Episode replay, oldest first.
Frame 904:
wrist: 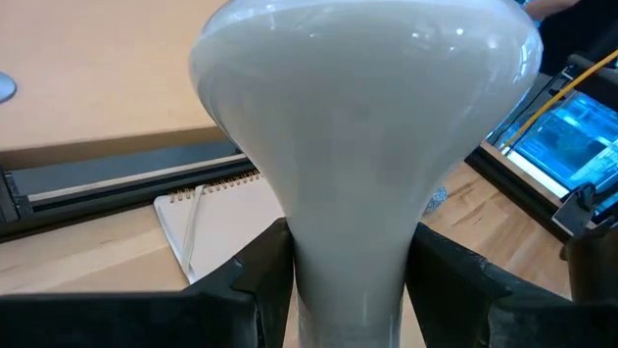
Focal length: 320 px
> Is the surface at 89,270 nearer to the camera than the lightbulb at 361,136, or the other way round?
The lightbulb at 361,136 is closest.
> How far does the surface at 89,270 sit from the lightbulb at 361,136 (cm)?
Estimated: 27.7 cm.
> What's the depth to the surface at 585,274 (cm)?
Roughly 21.3 cm from the viewpoint.
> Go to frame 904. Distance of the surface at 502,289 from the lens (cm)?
Maybe 6.0 cm.
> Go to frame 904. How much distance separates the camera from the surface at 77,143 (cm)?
31.3 cm.
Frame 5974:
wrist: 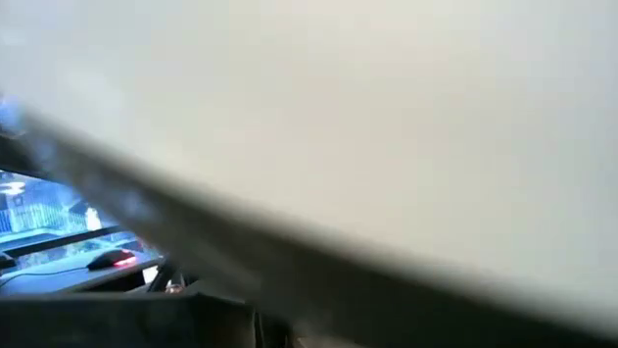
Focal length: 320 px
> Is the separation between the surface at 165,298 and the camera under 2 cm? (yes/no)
no
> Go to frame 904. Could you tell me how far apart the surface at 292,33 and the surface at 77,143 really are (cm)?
They're about 33.9 cm apart.
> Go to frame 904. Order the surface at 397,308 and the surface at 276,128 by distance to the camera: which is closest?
the surface at 276,128
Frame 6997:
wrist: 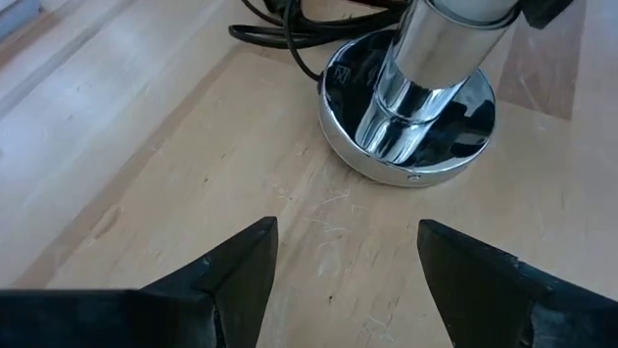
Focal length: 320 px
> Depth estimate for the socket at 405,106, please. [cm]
It's about 16.2 cm away.
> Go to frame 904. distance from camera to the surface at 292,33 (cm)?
6.2 cm from the camera.
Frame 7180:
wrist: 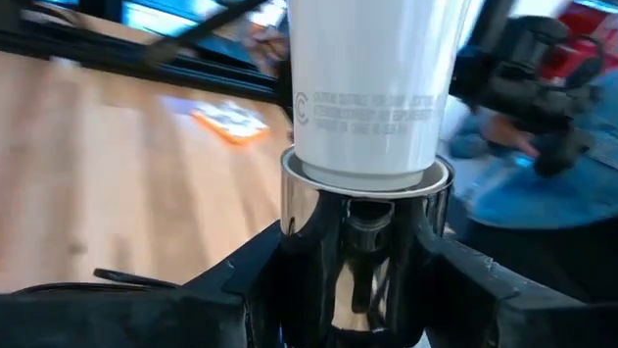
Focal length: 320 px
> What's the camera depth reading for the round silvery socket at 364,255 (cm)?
The camera is 6.5 cm from the round silvery socket at 364,255.
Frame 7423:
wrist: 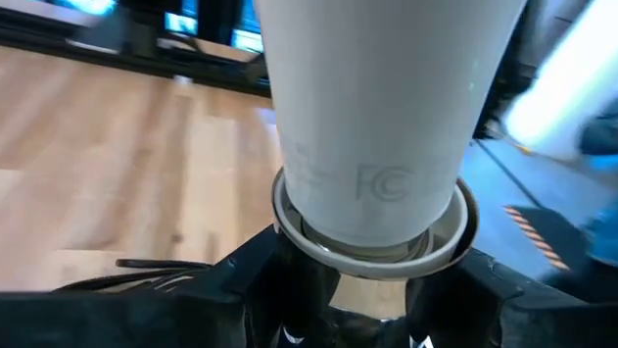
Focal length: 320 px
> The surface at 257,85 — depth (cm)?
I'd say 49.9 cm.
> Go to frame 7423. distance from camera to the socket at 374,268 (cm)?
6.8 cm from the camera.
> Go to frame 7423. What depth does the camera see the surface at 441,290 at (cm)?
7.3 cm, roughly.
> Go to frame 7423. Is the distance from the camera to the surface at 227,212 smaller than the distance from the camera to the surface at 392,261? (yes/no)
no
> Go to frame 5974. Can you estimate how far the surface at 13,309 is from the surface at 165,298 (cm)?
My estimate is 1.8 cm.
